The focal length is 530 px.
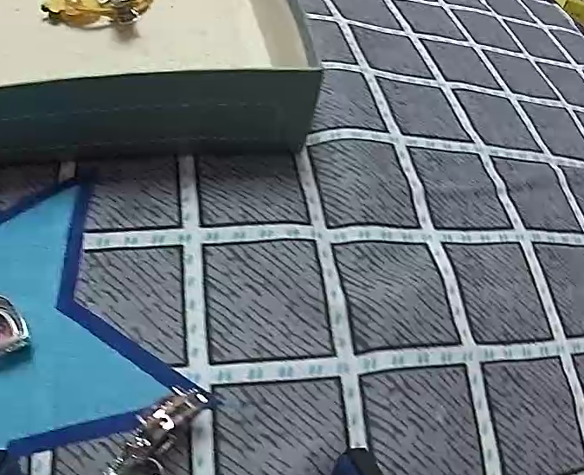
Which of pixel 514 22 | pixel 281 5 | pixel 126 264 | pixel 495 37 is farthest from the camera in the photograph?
pixel 514 22

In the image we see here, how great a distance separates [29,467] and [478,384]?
0.123 metres

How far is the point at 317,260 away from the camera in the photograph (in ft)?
0.514

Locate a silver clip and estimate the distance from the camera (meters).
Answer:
(146, 465), 0.107 meters

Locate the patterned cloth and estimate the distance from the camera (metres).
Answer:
(448, 251), 0.172 metres

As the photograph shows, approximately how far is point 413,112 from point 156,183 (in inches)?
4.38

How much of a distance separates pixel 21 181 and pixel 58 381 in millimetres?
74

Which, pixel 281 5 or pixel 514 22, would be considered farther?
pixel 514 22

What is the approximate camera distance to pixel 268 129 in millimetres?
172

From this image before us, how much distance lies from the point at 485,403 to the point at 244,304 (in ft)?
0.246

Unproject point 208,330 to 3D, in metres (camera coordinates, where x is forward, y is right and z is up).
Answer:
(0.138, -0.022, -0.025)

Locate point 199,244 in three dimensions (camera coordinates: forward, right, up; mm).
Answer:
(153, -27, -2)

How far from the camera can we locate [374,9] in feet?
0.887

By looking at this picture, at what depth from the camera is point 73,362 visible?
0.125m

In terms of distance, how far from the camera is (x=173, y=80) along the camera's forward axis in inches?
5.82

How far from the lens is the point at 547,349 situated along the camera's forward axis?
156 millimetres

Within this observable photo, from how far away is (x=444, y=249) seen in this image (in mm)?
172

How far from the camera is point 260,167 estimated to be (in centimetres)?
18.0

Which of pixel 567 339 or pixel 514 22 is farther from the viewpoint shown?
pixel 514 22
